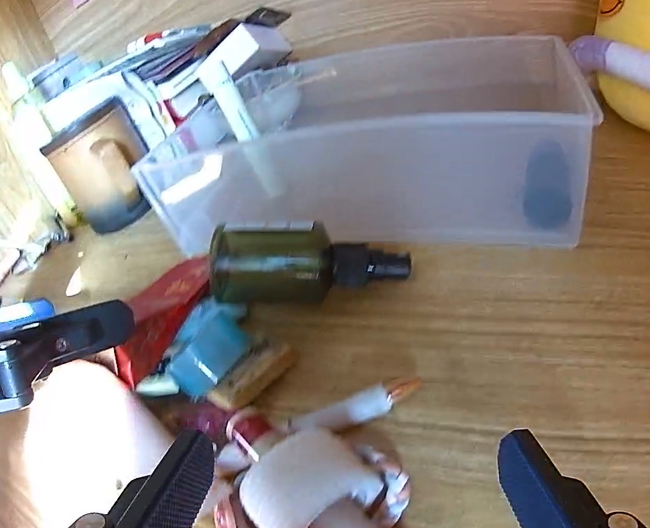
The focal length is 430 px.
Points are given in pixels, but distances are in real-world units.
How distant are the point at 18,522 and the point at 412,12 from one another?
20.12 inches

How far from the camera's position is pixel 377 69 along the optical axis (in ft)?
1.04

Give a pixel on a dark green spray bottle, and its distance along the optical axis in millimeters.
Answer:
(284, 264), 193 millimeters

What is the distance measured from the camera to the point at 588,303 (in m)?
0.17

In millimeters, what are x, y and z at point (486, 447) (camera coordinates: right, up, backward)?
(57, -64, -134)

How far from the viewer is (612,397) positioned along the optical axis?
130mm

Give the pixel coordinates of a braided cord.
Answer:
(397,490)

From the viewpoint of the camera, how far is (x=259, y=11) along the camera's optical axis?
1.214 feet

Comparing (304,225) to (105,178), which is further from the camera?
(105,178)

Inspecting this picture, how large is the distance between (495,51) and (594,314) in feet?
0.69

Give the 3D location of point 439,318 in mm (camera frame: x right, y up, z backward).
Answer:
(51, -24, -187)

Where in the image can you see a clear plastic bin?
(403, 190)

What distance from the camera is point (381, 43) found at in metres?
0.40

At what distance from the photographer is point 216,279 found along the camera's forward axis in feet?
0.64

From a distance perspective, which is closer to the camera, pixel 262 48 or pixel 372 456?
pixel 372 456

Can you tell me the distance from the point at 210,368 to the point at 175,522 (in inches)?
3.73

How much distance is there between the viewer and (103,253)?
14.43 inches

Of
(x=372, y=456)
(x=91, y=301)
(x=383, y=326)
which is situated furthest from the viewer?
(x=91, y=301)

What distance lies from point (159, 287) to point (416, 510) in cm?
20.1

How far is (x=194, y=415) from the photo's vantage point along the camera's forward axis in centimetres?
17.9

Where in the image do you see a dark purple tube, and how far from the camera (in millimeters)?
(545, 190), 177 millimeters
